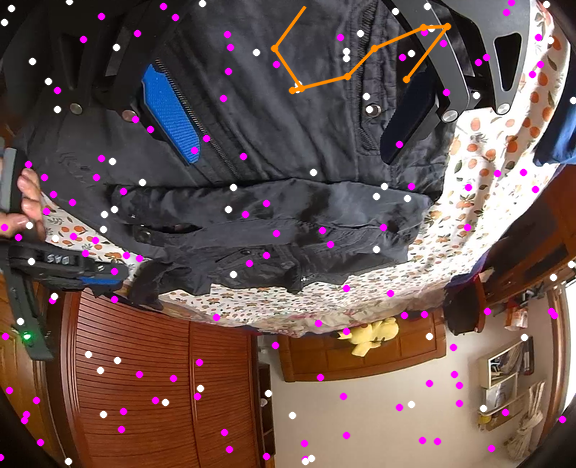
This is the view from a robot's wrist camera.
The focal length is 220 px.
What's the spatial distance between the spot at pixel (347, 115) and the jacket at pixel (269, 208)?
5.8 inches
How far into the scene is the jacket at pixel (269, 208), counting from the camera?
10.9 inches
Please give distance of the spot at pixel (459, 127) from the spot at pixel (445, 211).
8.1 inches
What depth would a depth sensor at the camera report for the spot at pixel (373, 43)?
4.7 inches
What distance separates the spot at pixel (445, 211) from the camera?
14.0 inches
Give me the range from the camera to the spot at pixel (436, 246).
20.0 inches
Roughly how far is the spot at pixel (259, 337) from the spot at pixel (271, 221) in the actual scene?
80.5 inches
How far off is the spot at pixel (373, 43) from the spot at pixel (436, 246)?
21.8 inches
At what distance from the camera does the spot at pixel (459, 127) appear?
7.8 inches
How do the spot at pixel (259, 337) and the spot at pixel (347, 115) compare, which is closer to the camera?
The spot at pixel (347, 115)
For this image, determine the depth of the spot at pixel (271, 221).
12.8 inches
